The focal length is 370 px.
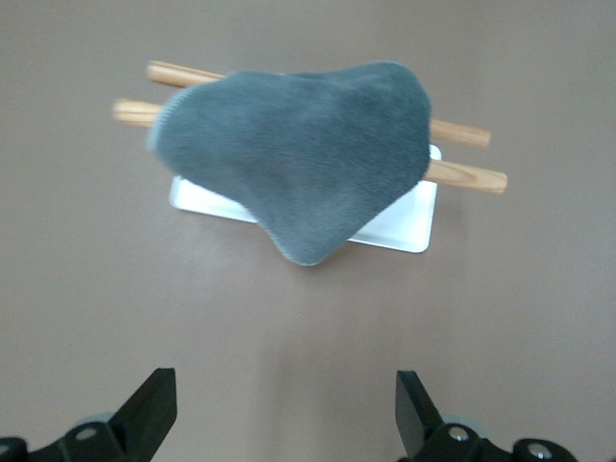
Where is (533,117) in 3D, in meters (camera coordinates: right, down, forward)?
(0.221, -0.116, 0.367)

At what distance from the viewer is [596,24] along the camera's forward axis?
38.2cm

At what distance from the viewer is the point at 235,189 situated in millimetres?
199

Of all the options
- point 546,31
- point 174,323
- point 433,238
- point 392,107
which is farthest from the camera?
point 546,31

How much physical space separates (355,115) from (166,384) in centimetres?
14.1

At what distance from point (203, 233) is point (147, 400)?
0.22m

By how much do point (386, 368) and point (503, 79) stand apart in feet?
1.00

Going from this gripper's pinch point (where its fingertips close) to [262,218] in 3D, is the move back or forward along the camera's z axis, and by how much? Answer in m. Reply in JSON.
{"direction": "forward", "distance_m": 0.054}

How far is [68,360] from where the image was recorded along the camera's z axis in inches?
12.47

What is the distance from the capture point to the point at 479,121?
363mm

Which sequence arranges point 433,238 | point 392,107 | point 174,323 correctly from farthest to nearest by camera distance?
point 433,238, point 174,323, point 392,107

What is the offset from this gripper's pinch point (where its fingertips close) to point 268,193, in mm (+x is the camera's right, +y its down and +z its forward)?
(-13, -84, 37)

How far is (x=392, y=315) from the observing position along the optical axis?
33.8 cm

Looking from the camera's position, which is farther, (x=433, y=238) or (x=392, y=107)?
(x=433, y=238)

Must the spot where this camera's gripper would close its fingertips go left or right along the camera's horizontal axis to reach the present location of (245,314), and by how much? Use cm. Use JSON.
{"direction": "left", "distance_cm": 4.7}

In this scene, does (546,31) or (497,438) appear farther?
(546,31)

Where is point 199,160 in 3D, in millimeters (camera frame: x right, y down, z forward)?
(-54, -37, 182)

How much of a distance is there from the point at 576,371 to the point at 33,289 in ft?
1.62

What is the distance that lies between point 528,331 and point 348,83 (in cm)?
29.7

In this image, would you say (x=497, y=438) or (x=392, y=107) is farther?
(x=497, y=438)

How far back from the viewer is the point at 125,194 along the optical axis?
0.33m

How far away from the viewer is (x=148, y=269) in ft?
1.08

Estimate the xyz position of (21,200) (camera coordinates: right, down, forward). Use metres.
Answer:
(-0.257, -0.031, 0.328)

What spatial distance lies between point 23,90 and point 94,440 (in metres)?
0.36

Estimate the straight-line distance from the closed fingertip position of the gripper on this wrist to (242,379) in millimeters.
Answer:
179

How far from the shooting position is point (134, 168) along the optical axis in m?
0.34

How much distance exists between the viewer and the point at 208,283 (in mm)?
331
